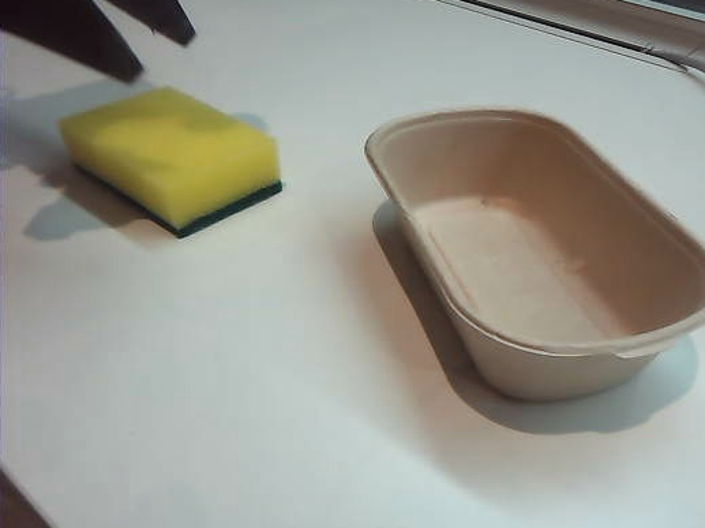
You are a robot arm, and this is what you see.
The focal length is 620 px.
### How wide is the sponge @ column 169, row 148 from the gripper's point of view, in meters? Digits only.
0.106

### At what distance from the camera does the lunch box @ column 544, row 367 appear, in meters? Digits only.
0.220

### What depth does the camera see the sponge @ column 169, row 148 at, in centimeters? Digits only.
32.6

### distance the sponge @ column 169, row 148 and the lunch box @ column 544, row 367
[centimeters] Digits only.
23.4

